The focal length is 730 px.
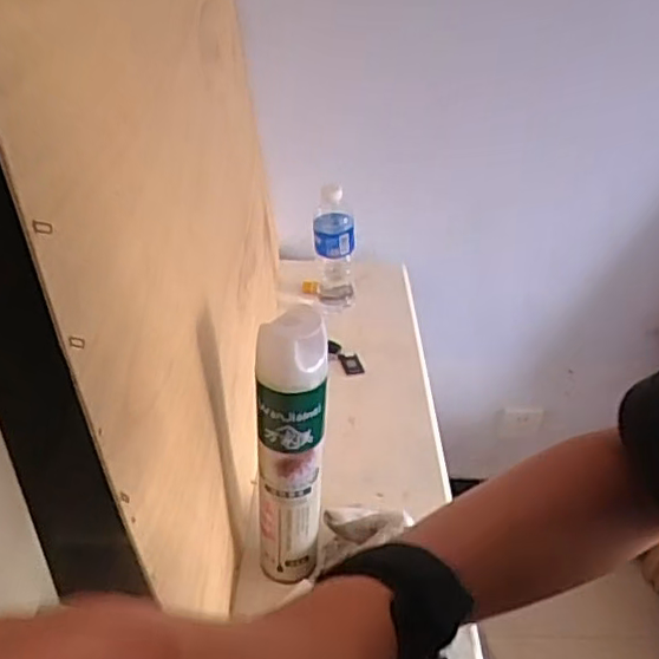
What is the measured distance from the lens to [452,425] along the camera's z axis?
1775 millimetres

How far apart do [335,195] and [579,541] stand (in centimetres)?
86.1

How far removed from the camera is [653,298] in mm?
1529

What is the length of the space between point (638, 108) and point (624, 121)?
1.17 inches

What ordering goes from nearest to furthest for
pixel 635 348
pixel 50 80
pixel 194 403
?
pixel 50 80 → pixel 194 403 → pixel 635 348

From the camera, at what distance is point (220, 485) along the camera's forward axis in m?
0.72

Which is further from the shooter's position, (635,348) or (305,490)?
(635,348)

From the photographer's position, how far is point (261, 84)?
113.7 cm

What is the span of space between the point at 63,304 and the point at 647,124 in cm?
102.9

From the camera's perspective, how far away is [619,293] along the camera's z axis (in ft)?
5.00

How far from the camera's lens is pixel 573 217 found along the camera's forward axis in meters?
1.32

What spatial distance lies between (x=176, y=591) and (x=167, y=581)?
15 mm

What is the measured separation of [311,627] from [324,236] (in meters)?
0.92

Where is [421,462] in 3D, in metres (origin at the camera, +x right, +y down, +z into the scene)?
(0.123, 0.178, 0.975)

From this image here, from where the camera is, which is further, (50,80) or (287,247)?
(287,247)

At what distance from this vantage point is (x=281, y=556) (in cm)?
77.7

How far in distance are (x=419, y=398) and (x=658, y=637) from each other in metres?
0.52

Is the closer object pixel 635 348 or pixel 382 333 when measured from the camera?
pixel 382 333

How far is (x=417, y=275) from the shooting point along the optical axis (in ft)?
4.77

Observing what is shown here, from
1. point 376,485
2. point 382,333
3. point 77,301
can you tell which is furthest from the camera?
point 382,333

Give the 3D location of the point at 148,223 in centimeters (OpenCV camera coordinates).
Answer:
(-12.5, -7.3, 50.2)

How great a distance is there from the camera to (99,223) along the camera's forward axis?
0.42 m

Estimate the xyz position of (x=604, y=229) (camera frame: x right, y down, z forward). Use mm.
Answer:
(509, -185, 1361)
